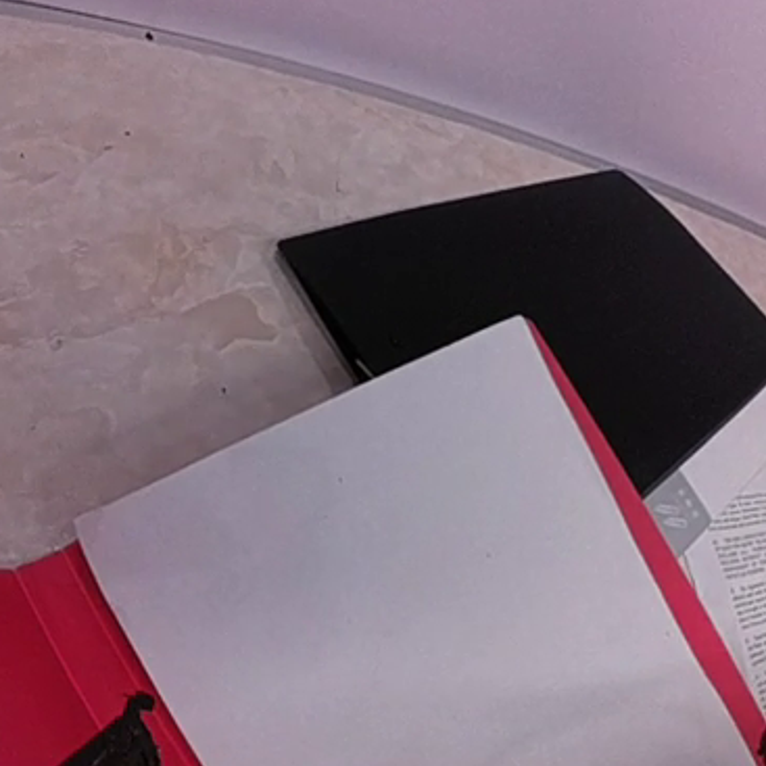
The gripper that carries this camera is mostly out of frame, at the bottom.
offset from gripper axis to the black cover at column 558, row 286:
right: 6 cm and down: 4 cm
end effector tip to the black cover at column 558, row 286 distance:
35 cm
